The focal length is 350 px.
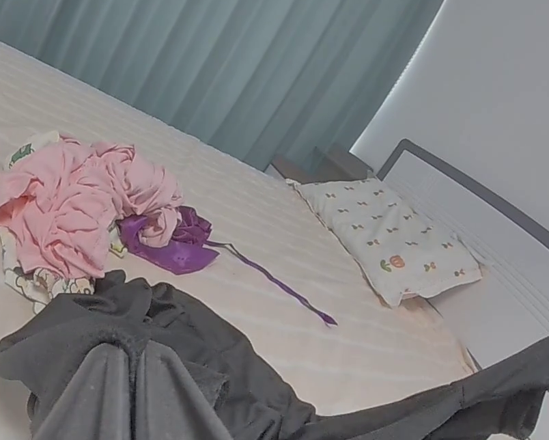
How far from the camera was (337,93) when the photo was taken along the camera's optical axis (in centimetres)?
181.2

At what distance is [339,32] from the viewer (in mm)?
1640

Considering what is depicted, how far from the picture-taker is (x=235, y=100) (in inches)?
63.79

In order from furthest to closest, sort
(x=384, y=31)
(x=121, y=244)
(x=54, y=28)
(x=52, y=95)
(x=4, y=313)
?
(x=384, y=31) → (x=54, y=28) → (x=52, y=95) → (x=121, y=244) → (x=4, y=313)

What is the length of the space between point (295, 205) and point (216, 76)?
0.70 meters

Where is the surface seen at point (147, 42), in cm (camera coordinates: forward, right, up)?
(133.0, -50.1, 76.1)

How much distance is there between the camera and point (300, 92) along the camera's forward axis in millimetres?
1736

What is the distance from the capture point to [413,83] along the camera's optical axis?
1772 mm

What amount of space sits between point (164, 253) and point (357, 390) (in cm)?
39.2

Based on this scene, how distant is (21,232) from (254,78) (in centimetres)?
146.9

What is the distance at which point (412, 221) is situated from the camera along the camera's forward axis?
1.36 meters

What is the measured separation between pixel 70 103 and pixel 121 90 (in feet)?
2.19

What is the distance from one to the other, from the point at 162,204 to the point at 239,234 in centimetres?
33.4

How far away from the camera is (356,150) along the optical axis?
6.395ft

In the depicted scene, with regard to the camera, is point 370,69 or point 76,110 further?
point 370,69

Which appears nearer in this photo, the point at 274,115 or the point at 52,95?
the point at 52,95

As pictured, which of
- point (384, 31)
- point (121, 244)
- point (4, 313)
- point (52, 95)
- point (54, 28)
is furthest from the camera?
point (384, 31)

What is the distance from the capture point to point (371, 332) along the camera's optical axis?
2.727 feet

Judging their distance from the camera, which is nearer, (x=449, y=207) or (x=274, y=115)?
(x=449, y=207)

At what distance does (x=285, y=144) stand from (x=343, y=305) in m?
1.17

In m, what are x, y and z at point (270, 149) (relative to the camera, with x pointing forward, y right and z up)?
(1.849, -0.011, 0.359)

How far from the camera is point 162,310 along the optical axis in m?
0.39

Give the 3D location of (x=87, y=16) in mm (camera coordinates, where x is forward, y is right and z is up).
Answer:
(1169, -724, 851)
